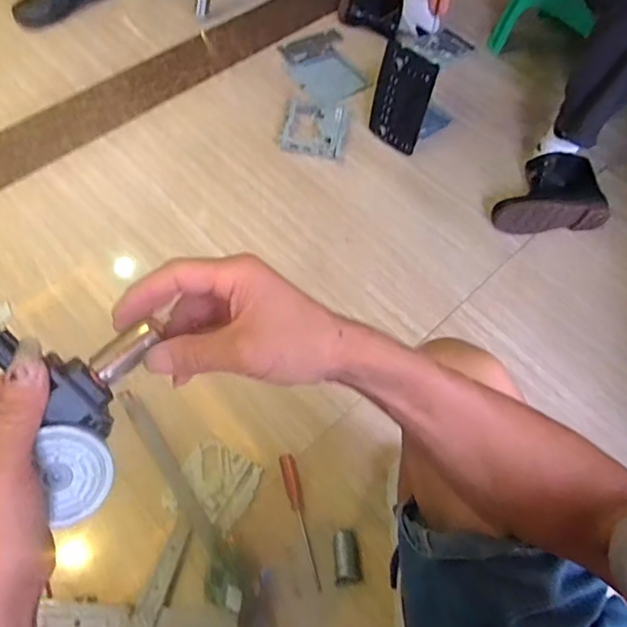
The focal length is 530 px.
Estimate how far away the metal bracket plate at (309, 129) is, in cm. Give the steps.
Edge pixels: (282, 124), (346, 134)
True size across the line of sight ≈ 14.5 cm
Apparent size = √((346 - 282)² + (134 - 124)²) = 65 px
Distance = focal length × true size / apparent size = 530 × 14.5 / 65 = 118.2 cm
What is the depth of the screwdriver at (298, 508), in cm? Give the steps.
Edge pixels: (284, 453), (317, 590)
True size across the line of sight ≈ 21.2 cm
Apparent size = √((317 - 284)² + (590 - 453)²) = 141 px
Distance = focal length × true size / apparent size = 530 × 21.2 / 141 = 79.7 cm
